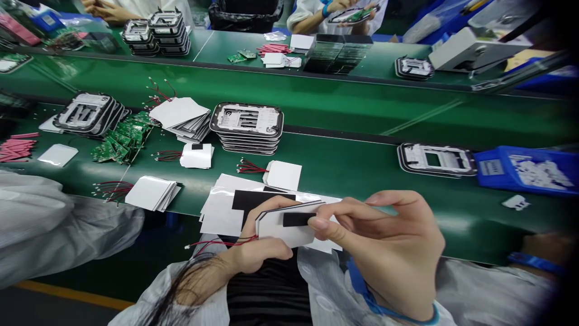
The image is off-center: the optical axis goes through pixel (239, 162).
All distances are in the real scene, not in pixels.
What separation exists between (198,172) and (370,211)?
352 millimetres

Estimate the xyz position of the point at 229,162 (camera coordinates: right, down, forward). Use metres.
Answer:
(-0.029, 0.000, 0.400)

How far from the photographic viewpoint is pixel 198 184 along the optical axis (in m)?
0.38

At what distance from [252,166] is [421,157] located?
0.48 m

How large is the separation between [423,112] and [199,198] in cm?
107.6

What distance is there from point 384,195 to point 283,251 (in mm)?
111

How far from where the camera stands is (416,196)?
0.11 metres

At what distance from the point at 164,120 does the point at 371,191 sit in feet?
4.34

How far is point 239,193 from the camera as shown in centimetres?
35.4

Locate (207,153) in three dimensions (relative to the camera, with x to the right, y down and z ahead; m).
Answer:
(-0.089, -0.034, 0.387)

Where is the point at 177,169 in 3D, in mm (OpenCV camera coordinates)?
(-177, 26, 400)

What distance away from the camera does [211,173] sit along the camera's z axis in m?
0.39

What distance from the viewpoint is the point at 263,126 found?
31.8cm

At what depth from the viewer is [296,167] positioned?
36.3 cm

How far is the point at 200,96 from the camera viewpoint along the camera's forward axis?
0.48 m

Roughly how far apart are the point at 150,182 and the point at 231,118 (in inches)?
11.16

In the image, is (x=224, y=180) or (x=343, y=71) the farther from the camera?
(x=343, y=71)

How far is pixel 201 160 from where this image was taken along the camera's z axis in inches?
15.12

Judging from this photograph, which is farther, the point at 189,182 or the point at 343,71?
the point at 343,71

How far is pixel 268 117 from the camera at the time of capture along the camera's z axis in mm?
328
